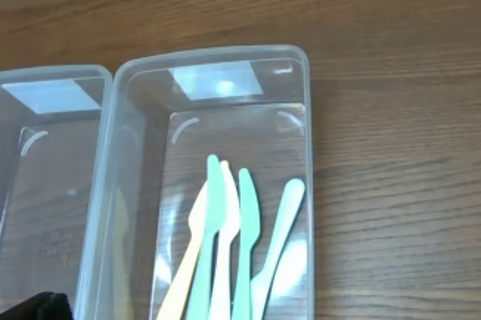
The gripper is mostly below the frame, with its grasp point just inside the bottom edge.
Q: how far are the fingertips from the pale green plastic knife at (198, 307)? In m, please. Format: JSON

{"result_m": 0.392}

